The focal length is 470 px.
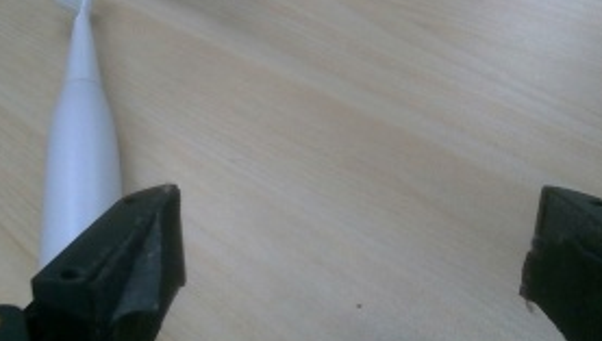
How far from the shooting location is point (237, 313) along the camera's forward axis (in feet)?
0.487

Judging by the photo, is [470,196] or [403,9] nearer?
[470,196]

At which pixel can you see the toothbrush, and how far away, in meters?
(79, 179), 0.164 meters

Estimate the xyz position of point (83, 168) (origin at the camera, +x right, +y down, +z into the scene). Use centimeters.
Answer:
(-7.6, -0.1, 16.7)

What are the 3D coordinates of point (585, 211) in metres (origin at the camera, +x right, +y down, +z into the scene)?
(0.049, 0.007, 0.079)

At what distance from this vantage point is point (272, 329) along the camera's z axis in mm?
145

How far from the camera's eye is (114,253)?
71 mm

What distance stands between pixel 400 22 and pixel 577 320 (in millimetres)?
174

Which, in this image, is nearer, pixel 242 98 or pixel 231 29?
pixel 242 98

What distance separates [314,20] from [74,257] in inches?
7.37

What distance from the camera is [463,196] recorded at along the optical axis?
16.7 centimetres

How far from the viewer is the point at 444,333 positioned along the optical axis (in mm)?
140

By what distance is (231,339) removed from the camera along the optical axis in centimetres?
14.4

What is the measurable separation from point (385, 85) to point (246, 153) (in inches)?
2.61

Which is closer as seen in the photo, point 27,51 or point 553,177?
point 553,177

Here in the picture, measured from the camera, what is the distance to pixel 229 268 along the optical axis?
158mm

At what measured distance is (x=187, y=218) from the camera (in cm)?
17.0

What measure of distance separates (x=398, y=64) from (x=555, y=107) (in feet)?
0.218
